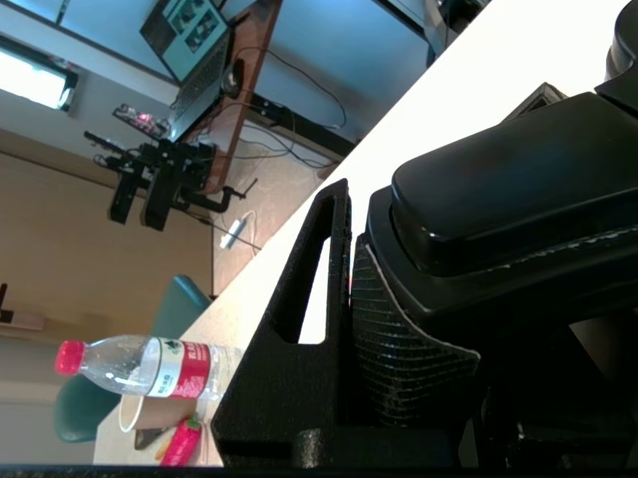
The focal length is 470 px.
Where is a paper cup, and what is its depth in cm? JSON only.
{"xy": [145, 413], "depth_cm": 59.3}
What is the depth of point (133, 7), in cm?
141.0
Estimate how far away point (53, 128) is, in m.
3.259
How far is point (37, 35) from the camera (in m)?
1.489
